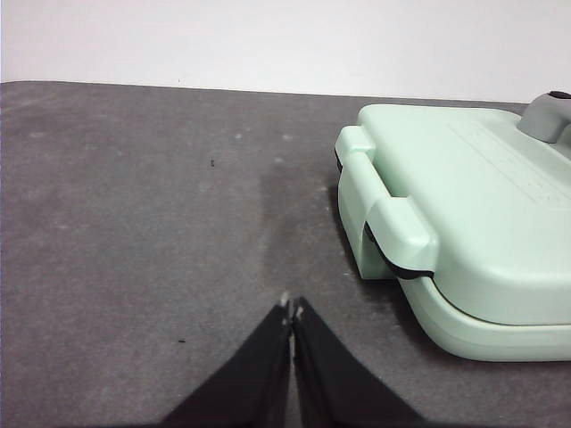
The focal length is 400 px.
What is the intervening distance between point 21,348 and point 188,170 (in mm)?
238

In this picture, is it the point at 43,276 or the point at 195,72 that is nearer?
the point at 43,276

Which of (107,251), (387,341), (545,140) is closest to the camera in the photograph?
(387,341)

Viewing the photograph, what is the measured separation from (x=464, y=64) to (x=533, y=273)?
24.00 inches

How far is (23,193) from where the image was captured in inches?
14.58

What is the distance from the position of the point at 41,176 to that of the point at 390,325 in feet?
1.16

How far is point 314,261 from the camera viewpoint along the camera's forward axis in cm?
32.4

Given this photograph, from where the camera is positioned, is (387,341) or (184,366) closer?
(184,366)

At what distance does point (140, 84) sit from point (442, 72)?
1.678ft

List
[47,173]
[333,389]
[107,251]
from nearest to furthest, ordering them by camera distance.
[333,389]
[107,251]
[47,173]

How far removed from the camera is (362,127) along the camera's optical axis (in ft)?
1.19

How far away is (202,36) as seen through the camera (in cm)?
63.4

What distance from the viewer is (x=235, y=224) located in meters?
0.36

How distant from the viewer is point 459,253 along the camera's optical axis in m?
0.21

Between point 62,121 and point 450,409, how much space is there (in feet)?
1.73

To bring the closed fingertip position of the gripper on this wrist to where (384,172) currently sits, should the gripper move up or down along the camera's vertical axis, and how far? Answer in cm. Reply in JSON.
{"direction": "up", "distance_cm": 6.1}

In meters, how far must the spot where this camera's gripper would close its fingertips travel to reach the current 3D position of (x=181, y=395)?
0.14

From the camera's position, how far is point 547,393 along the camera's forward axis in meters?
0.24

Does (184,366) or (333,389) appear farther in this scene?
(184,366)

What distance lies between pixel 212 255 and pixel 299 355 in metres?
0.22

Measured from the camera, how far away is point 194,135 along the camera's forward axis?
1.689ft

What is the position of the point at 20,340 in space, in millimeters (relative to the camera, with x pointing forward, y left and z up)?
(241, 161, -75)

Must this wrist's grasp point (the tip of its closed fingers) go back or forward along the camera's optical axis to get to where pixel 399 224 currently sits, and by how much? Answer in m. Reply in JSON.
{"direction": "forward", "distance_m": 0.117}

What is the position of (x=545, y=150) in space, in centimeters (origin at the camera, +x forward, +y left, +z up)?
(32.1, -20.0, 5.1)

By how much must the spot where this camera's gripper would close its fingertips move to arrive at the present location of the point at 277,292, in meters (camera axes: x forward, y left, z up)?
(0.169, 0.011, -0.027)

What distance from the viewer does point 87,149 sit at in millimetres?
456

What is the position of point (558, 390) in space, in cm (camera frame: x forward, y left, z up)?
(24.1, -15.9, -10.5)
